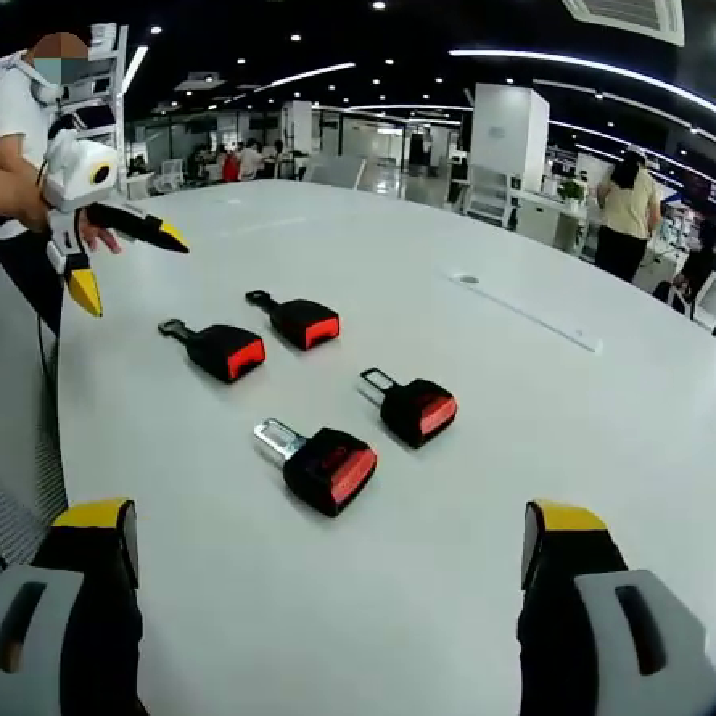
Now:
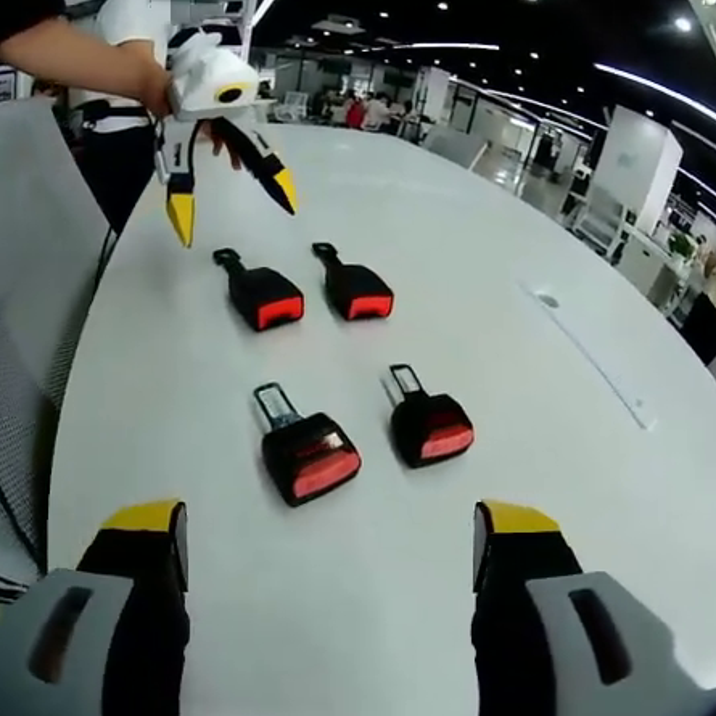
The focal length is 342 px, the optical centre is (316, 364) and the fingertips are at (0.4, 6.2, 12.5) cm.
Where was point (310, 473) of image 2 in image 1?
[340, 479]
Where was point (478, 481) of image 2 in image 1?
[475, 442]
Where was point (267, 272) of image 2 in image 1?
[219, 328]
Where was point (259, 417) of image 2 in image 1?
[268, 452]
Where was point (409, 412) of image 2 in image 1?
[394, 404]
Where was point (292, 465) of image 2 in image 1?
[322, 478]
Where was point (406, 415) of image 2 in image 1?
[392, 408]
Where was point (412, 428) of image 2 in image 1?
[403, 415]
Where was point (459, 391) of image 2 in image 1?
[425, 376]
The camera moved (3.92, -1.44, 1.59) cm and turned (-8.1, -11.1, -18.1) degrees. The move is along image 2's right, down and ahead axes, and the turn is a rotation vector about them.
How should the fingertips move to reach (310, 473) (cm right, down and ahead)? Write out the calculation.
Same point in image 1: (340, 479)
Lens distortion: small
Corrected for the turn = (340, 479) rotated by (8.1, 11.1, 18.1) degrees = (376, 442)
Disparity in x = 376 - 310 = 66 px
Pixels from centre = 376 - 316 = 60 px
Depth = (focal length * move right - pixels from centre * move ahead) / disparity = (342 * 3.92 - 60 * 1.59) / 66 = (1340.64 - 95.4) / 66 = 1245.24 / 66 = 18.9 cm
Right of the camera: about -0.4 cm
Down from the camera: about 6.3 cm
Offset = (right, down, depth) - fingertips = (-0.4, 6.3, 18.9) - (0.4, 6.2, 12.5) = (-0.8, 0.1, 6.4) cm
Between the fingers? no
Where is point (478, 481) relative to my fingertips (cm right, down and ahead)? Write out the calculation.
Same point in image 1: (475, 442)
Lens distortion: too large to triangulate
Estimated depth: about 22.9 cm
Right of the camera: about 12.3 cm
Down from the camera: about 9.0 cm
Offset = (right, down, depth) - fingertips = (12.3, 9.0, 22.9) - (0.4, 6.2, 12.5) = (11.9, 2.8, 10.4) cm
Between the fingers? no
